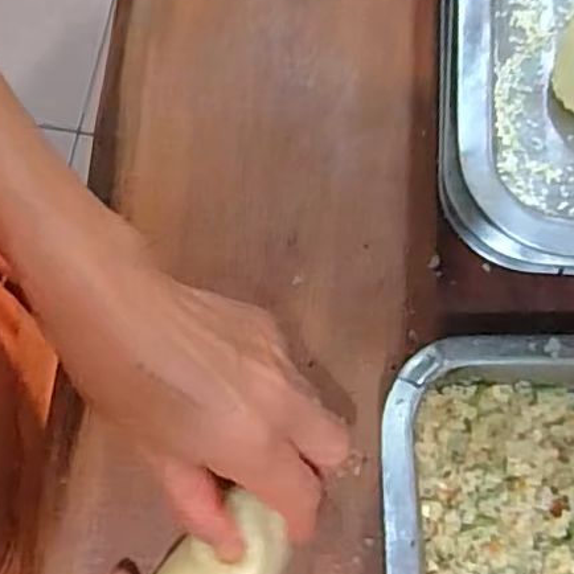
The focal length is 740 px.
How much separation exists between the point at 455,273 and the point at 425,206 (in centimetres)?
3.6

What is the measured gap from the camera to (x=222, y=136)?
37.4cm

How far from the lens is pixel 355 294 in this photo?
35.0cm

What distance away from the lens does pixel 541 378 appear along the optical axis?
307 millimetres

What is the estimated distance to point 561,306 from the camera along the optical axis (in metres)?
0.346

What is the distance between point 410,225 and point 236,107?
11.0cm

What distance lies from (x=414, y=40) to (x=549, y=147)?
0.113 metres

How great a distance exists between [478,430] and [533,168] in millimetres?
112

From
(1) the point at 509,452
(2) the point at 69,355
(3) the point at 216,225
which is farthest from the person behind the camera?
(3) the point at 216,225

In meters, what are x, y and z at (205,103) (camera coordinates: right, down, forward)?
(-0.043, -0.097, 0.380)

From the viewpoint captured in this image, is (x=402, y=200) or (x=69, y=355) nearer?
(x=69, y=355)

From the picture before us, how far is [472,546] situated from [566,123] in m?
0.173

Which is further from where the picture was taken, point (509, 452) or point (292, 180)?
point (292, 180)

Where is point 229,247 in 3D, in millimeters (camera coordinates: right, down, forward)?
(-28, -20, 354)

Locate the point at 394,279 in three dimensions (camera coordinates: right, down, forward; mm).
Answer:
(51, -4, 352)

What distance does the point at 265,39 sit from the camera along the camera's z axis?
1.280 ft

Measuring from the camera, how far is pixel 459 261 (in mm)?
354

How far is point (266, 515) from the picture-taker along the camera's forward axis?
29.7 cm

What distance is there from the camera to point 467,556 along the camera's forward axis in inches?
11.43

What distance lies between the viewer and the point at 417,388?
11.45 inches

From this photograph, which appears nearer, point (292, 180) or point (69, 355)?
point (69, 355)

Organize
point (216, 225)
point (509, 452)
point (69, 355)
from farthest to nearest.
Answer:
point (216, 225), point (509, 452), point (69, 355)

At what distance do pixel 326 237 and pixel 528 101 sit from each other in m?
0.111
